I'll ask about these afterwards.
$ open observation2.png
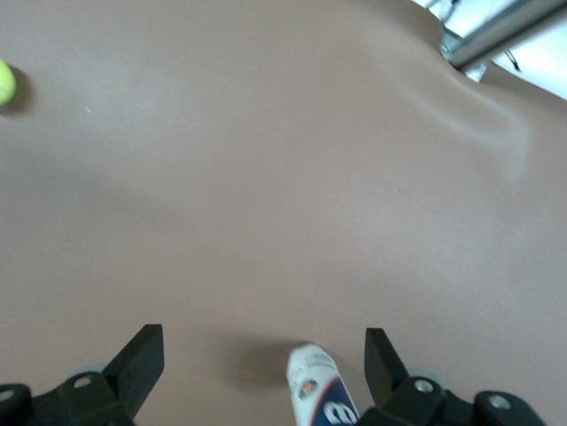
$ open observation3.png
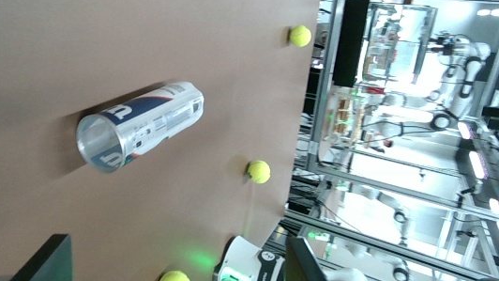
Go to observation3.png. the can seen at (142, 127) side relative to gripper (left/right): left
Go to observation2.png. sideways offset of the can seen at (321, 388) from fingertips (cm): right by 5.2
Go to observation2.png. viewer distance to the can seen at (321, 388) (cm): 41.3
